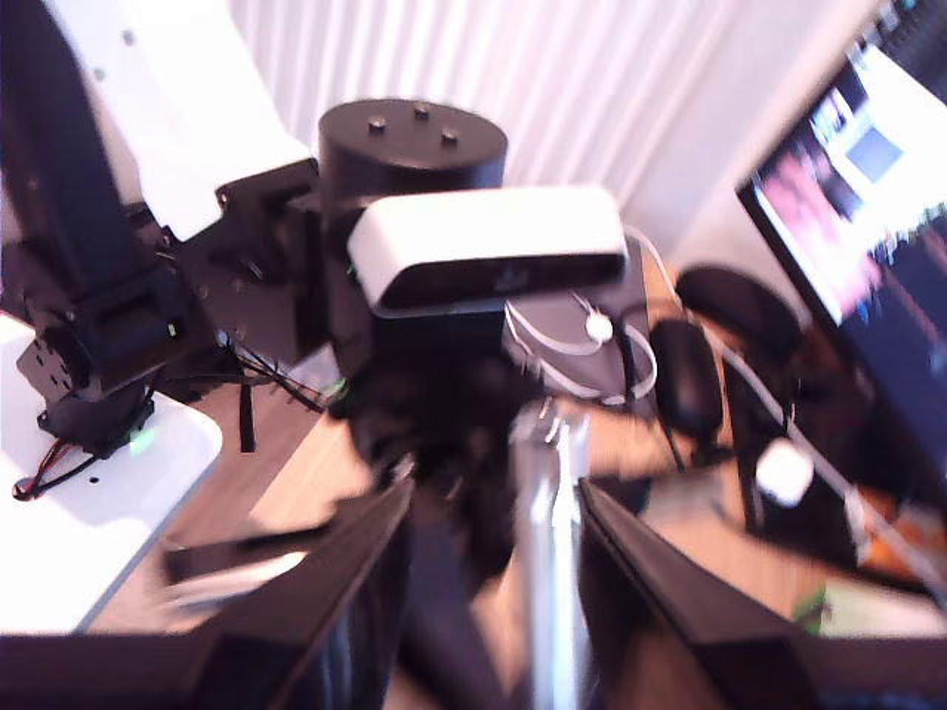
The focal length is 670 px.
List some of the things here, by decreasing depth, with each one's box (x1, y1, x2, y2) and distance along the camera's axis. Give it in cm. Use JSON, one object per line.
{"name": "white cable", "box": [506, 302, 602, 356], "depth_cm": 74.4}
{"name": "computer monitor", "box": [738, 0, 947, 512], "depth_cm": 69.9}
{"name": "black computer mouse", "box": [650, 318, 724, 442], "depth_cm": 68.6}

